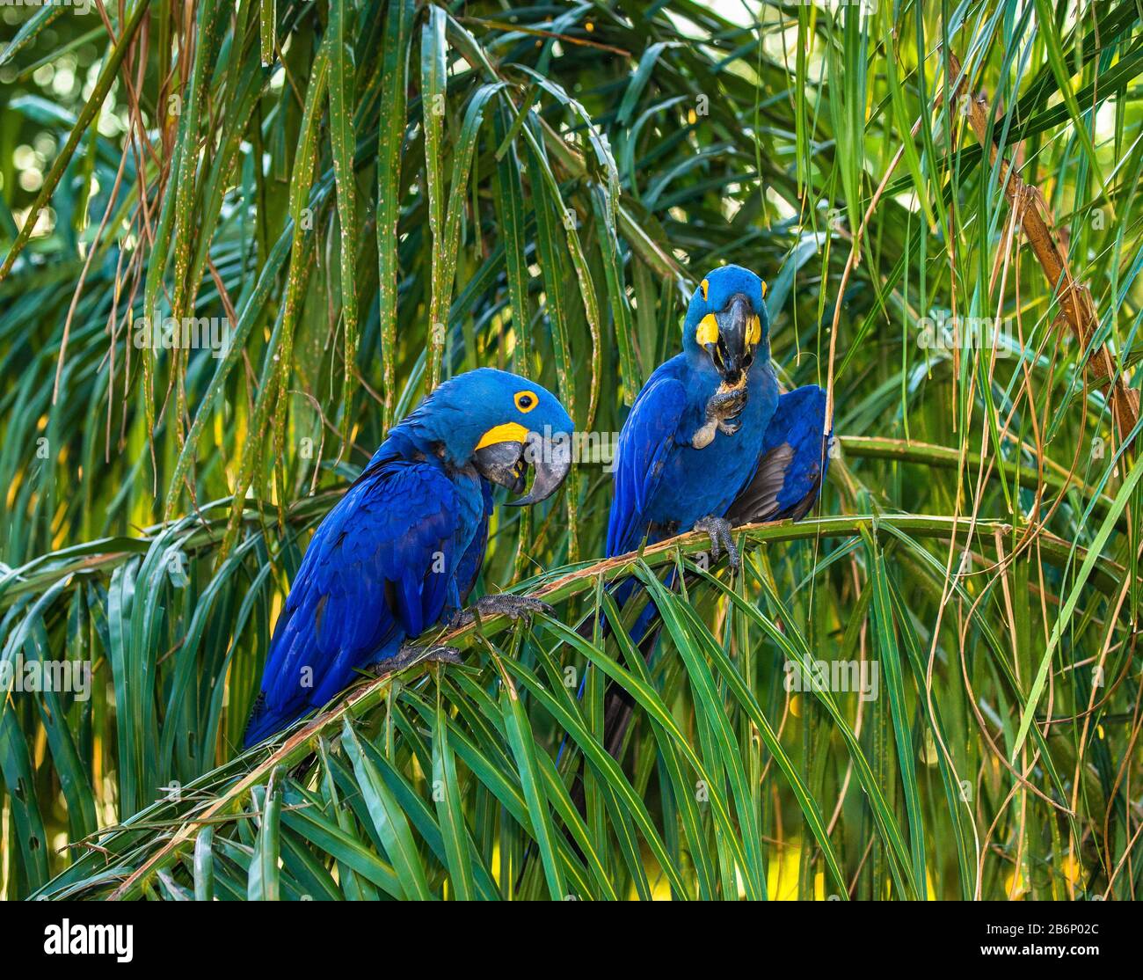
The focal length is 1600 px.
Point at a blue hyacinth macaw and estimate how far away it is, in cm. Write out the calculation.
Pixel: (711, 444)
Edge pixels: (608, 746), (762, 282)
Size in the image = √((762 − 608)² + (746 − 282)²) = 489 px
Real size ≈ 46.0 cm
Distance from the camera = focal length × real size ÷ size in the image = 1600 × 46.0 ÷ 489 = 150.5 cm
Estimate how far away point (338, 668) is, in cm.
135.4
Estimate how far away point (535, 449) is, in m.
1.383
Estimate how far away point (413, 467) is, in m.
1.402
